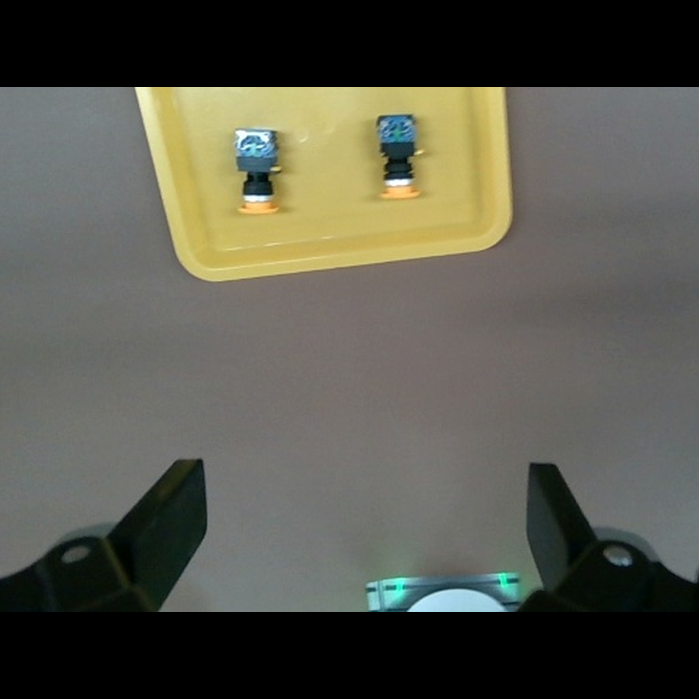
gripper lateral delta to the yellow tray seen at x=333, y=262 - left: 2.4 inches
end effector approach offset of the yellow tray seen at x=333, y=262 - 15.7 inches
